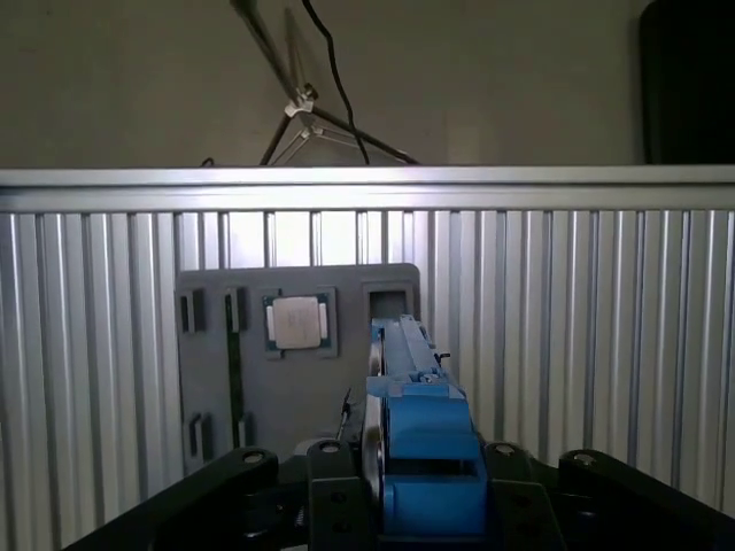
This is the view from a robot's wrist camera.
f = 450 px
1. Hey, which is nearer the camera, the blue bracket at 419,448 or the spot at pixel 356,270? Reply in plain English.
The blue bracket at 419,448, by the look of it.
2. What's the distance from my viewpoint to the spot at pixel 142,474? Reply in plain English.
Its depth is about 39.8 centimeters.
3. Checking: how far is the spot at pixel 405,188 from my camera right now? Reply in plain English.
Estimated at 38.3 centimeters.
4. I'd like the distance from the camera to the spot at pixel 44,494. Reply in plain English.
The depth is 39.9 centimeters.
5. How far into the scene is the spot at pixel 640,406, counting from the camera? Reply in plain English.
I'd say 39.4 centimeters.
